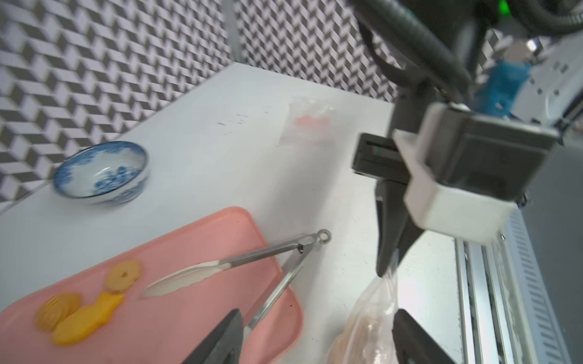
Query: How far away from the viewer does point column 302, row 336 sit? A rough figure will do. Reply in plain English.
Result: The camera is separated from point column 302, row 336 by 25 centimeters.
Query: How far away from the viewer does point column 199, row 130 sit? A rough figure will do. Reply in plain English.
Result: The camera is separated from point column 199, row 130 by 51 centimeters.
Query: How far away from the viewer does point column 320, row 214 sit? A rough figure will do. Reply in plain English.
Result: The camera is separated from point column 320, row 214 by 36 centimeters.
